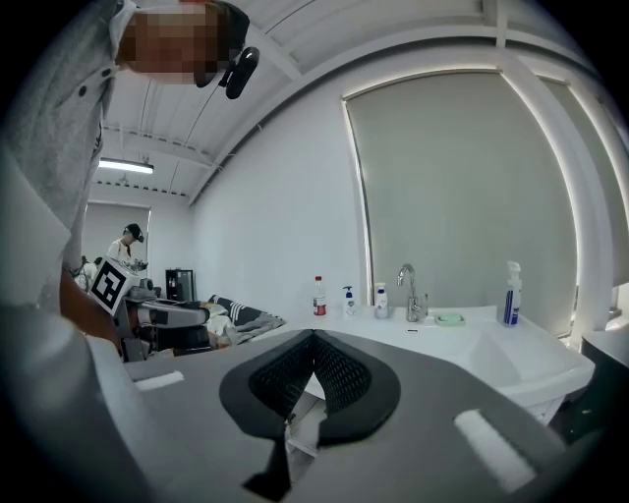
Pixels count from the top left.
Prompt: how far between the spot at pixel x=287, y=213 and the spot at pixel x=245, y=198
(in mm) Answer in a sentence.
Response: Measured in 3D, the distance from the spot at pixel x=287, y=213 to the spot at pixel x=245, y=198 is 728 mm.

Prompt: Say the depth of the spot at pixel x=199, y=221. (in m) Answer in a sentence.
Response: In this image, the depth of the spot at pixel x=199, y=221 is roughly 2.546 m.

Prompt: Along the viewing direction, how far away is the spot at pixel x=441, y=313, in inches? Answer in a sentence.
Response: The z-distance from the camera to the spot at pixel x=441, y=313 is 19.5 in.

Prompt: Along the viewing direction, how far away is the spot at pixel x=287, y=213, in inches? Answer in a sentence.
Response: The distance from the camera to the spot at pixel x=287, y=213 is 42.9 in.

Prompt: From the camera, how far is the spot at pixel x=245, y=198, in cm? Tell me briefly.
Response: The spot at pixel x=245, y=198 sits 147.0 cm from the camera.

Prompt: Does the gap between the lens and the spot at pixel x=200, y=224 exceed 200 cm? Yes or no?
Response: Yes

